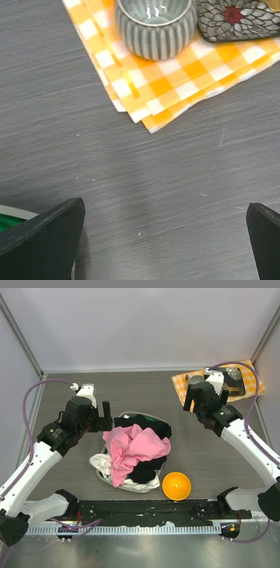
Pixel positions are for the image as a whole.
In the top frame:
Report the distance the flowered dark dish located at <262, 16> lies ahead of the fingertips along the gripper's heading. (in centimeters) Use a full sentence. Counting only the direction the gripper points, the flowered dark dish located at <262, 16> is ahead of the jaw tips by 33.6 centimeters.
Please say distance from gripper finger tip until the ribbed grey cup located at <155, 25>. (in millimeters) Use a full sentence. Measured from the fingertips, the ribbed grey cup located at <155, 25> is 247 millimeters away.
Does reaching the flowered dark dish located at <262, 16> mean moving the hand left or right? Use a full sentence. Relative to the end effector, the flowered dark dish located at <262, 16> falls on the right.
